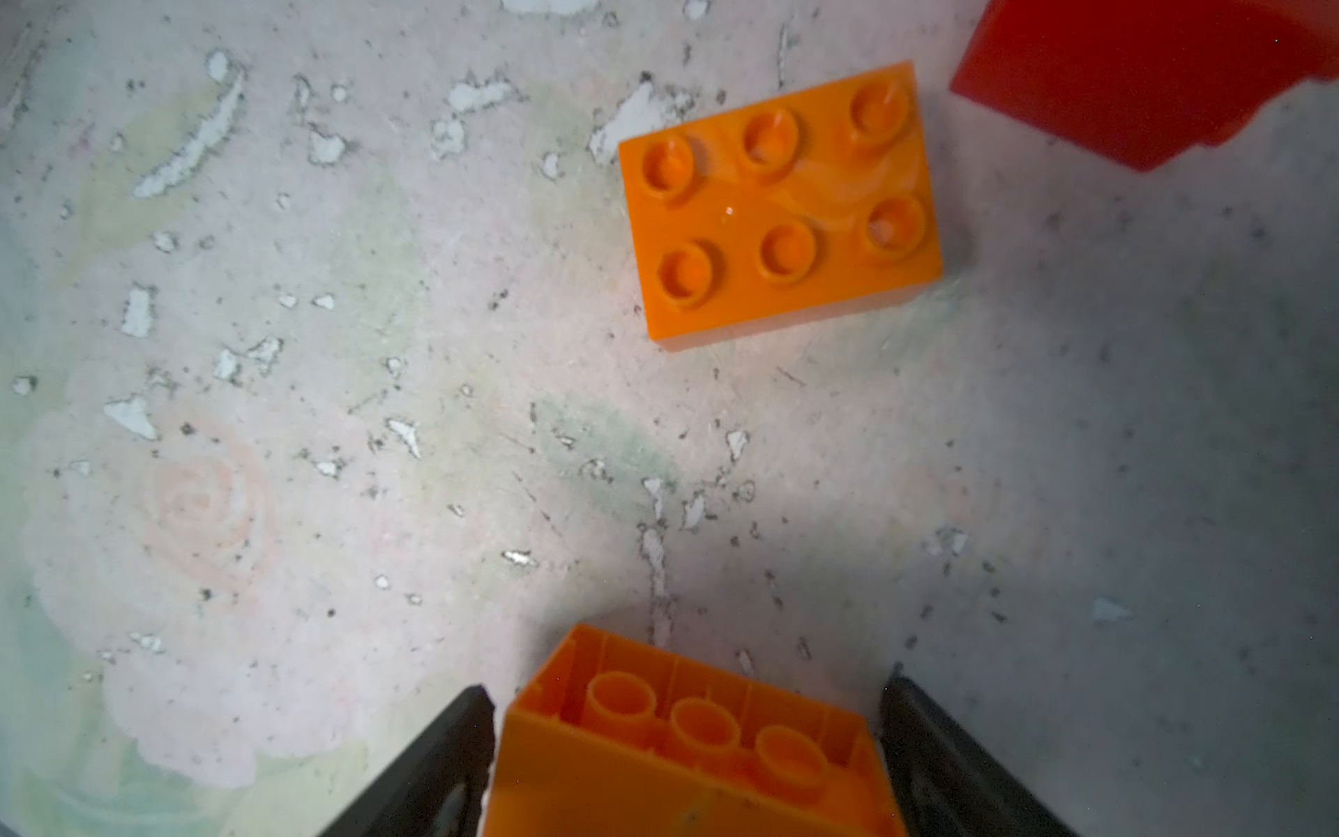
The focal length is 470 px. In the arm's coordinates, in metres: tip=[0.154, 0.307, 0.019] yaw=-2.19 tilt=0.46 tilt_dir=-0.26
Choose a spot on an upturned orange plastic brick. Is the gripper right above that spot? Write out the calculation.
Upturned orange plastic brick: at (690, 761)
Going straight down, the gripper lands at: (678, 702)
Gap right in the picture ≈ 0.005 m
Gap up in the picture ≈ 0.001 m
Picture right, in the arm's axes = (cos(yaw), sin(yaw)) = (cos(-2.19), sin(-2.19)) = (-0.580, -0.814)
Picture up, in the arm's axes = (-sin(yaw), cos(yaw)) = (0.814, -0.580)
Move = gap right × picture right + gap up × picture up = 0.005 × (-0.580, -0.814) + 0.001 × (0.814, -0.580) = (-0.002, -0.005) m
Goal = tip + move = (0.154, 0.307) + (-0.002, -0.005) = (0.152, 0.302) m
Length of the move = √((-0.002)² + (-0.005)²) = 0.005 m
Lined up (within 0.02 m)? 0.005 < 0.02, so yes
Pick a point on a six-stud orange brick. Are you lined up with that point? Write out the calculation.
Six-stud orange brick: at (784, 210)
Going straight down, the gripper lands at: (678, 702)
Gap right in the picture ≈ 0.019 m
Gap up in the picture ≈ 0.085 m
Picture right, in the arm's axes = (cos(yaw), sin(yaw)) = (cos(-2.19), sin(-2.19)) = (-0.580, -0.814)
Picture up, in the arm's axes = (-sin(yaw), cos(yaw)) = (0.814, -0.580)
Move = gap right × picture right + gap up × picture up = 0.019 × (-0.580, -0.814) + 0.085 × (0.814, -0.580) = (0.058, -0.065) m
Goal = tip + move = (0.154, 0.307) + (0.058, -0.065) = (0.212, 0.242) m
Length of the move = √(0.058² + (-0.065)²) = 0.087 m
Lined up (within 0.02 m)? 0.087 ≥ 0.02, so no
